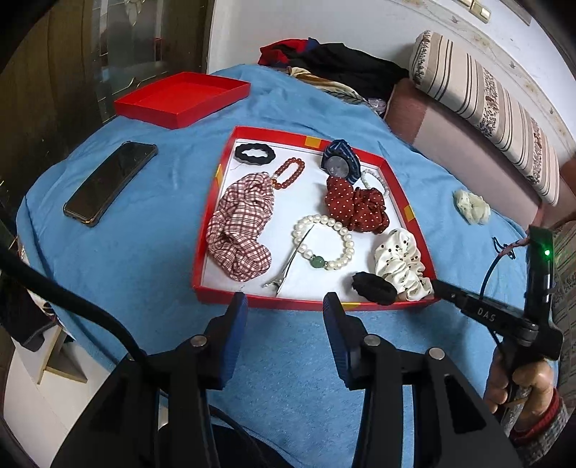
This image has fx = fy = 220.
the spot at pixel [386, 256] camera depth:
22.1 centimeters
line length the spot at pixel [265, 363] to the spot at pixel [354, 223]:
17.0 centimeters
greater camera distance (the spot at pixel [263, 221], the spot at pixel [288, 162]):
the spot at pixel [288, 162]
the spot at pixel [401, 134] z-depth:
54.7 centimeters
